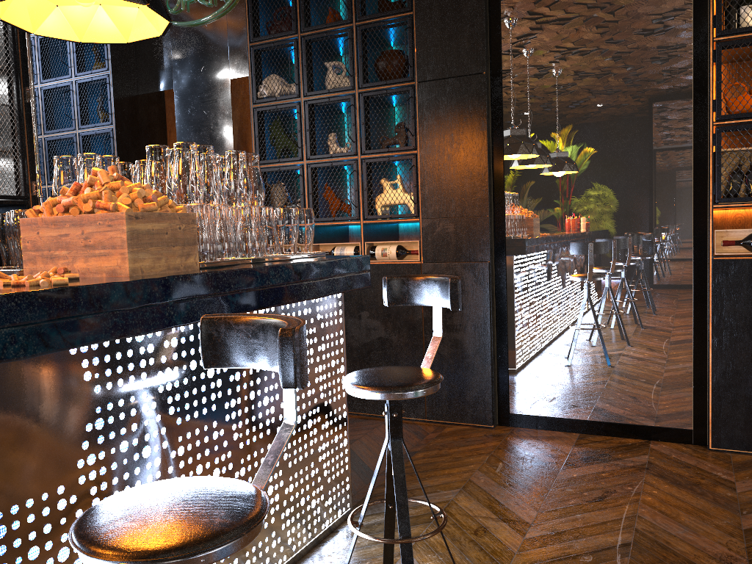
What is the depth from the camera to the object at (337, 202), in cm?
459.8
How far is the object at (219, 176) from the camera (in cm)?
251.8
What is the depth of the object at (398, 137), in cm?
441.9
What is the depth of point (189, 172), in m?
2.17
